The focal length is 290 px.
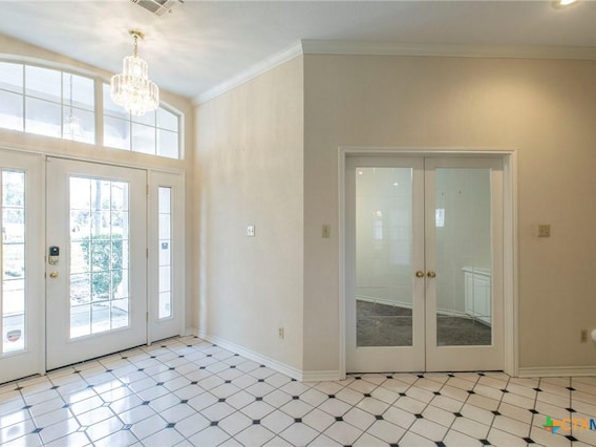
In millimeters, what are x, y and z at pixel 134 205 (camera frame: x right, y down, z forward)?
(-1929, -217, 3468)

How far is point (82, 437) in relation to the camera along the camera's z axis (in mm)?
2001

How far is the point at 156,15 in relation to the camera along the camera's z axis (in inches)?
94.4

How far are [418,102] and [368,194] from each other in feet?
3.22

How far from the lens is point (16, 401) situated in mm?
2401

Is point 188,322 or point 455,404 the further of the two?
point 188,322

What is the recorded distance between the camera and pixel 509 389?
259 cm

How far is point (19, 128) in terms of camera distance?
2758 millimetres

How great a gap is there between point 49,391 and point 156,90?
9.15ft

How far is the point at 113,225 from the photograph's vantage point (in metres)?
3.32

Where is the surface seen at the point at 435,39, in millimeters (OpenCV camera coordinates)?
(1256, -1676, 2691)

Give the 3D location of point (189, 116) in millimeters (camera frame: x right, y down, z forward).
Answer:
(-1475, -1446, 3989)

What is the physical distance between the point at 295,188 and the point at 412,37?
1723 mm

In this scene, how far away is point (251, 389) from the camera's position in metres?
2.62

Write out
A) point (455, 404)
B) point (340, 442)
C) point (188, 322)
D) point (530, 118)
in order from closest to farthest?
point (340, 442), point (455, 404), point (530, 118), point (188, 322)

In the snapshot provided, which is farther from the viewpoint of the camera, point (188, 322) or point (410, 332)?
point (188, 322)

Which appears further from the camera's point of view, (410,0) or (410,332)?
(410,332)

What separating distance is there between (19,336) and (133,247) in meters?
1.26

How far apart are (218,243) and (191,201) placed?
0.80 m

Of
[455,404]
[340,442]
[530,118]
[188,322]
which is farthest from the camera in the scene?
[188,322]

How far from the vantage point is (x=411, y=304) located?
2.92m

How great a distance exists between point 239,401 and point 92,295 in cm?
202

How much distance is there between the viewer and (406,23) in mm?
2489
